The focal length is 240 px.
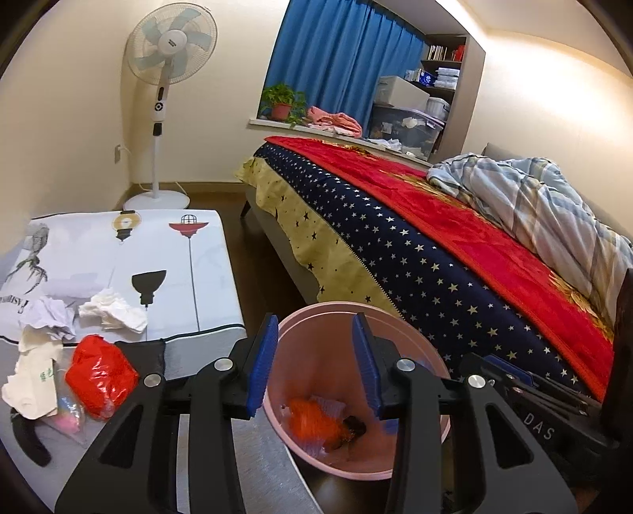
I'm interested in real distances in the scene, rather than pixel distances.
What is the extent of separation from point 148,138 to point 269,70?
1205 millimetres

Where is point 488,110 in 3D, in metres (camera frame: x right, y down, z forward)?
(1.831, -1.576, 1.760)

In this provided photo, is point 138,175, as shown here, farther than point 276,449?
Yes

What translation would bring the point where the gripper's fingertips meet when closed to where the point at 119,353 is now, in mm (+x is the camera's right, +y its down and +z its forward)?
(-193, 58, 36)

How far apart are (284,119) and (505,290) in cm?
175.1

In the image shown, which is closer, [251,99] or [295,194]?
[295,194]

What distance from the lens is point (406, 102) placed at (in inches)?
76.85

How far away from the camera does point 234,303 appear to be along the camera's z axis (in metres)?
0.291

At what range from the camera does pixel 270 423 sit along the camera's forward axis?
18.3 centimetres

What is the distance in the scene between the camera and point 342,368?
402 mm

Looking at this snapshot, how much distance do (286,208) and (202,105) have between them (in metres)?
1.002

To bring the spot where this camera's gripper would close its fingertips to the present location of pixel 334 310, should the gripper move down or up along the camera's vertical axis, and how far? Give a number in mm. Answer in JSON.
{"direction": "down", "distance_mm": 42}

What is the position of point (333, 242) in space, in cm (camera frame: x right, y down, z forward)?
(3.4, -3.2, 49.0)

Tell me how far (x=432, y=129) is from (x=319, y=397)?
95.77 inches

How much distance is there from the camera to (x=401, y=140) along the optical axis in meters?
1.996

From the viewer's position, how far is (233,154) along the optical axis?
1373 millimetres

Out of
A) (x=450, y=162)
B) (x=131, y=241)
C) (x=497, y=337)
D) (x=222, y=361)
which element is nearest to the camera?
(x=222, y=361)

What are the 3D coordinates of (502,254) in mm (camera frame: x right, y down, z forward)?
(317, -7, 329)

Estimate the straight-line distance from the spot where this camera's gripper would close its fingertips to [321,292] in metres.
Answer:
0.365

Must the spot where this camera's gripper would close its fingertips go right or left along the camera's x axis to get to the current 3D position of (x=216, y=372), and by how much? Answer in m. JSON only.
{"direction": "left", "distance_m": 0.033}

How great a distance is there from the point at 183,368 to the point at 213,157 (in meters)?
1.426

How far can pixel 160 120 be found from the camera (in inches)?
34.36

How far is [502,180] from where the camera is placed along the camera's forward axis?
583 mm

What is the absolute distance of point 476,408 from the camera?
1.93 inches

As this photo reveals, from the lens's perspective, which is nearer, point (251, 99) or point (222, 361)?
point (222, 361)

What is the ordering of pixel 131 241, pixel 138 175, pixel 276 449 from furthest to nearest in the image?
pixel 138 175 > pixel 131 241 > pixel 276 449

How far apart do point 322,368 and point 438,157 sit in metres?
2.492
